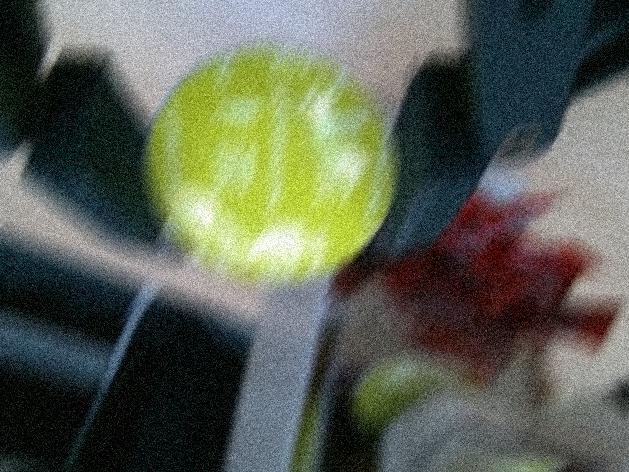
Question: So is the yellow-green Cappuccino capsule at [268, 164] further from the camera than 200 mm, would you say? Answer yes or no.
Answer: No

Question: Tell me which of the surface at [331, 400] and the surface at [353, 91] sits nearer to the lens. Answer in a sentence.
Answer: The surface at [353, 91] is closer to the camera.

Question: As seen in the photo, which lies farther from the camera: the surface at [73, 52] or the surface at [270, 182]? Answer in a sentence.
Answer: That would be the surface at [73, 52].

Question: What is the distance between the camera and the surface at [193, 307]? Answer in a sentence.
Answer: It's 1785 mm away.

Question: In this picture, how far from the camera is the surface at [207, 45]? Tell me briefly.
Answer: Depth: 251 mm.

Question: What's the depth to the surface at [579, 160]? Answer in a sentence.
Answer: I'd say 283 mm.

